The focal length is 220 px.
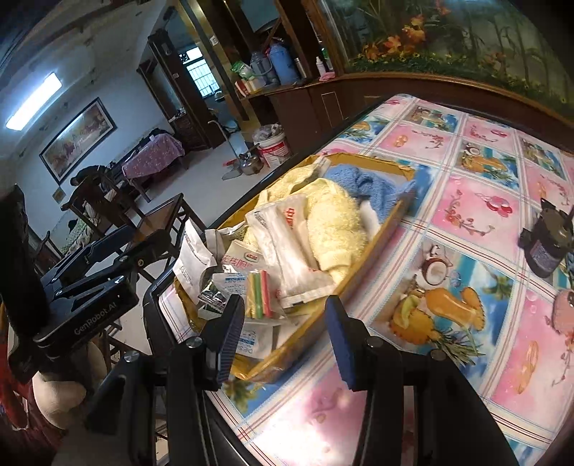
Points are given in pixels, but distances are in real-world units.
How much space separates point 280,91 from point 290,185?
150.0cm

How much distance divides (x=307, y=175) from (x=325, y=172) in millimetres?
38

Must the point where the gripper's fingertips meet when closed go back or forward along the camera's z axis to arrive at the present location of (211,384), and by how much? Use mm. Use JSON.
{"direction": "back", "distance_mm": 63}

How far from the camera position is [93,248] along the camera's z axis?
14.9 cm

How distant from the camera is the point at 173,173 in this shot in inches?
134.39

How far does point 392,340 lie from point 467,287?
9.5 cm

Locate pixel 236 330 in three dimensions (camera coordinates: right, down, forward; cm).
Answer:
(-2.3, 4.3, 10.1)

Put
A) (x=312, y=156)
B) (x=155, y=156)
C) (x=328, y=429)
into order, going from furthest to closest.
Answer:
(x=155, y=156), (x=312, y=156), (x=328, y=429)

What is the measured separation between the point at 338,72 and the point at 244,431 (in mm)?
1635

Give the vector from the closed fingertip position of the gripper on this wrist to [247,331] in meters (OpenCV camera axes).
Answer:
(-0.034, 0.041, 0.053)

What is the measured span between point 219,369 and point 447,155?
42.3 cm

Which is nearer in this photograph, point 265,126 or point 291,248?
point 291,248

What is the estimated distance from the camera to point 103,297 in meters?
0.089

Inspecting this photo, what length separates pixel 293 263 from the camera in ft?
0.628

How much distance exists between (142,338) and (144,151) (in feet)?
9.211

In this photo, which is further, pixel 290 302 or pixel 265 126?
pixel 265 126

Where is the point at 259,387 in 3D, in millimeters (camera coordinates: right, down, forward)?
(-24, 136, 177)

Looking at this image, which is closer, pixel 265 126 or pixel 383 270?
pixel 383 270

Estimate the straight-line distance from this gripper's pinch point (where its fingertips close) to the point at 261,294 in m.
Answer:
0.053

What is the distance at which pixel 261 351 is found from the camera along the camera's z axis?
183 millimetres

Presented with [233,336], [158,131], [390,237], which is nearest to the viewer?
[233,336]

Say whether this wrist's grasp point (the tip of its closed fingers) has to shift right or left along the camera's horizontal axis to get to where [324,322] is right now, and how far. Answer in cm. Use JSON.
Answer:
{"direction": "right", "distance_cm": 3.3}

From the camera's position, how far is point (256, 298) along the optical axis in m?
0.176

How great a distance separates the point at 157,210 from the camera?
1277 mm

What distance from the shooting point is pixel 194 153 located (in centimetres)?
367.1

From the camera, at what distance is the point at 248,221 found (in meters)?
0.244

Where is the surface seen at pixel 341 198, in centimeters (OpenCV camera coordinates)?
(5.9, -4.6, 22.0)
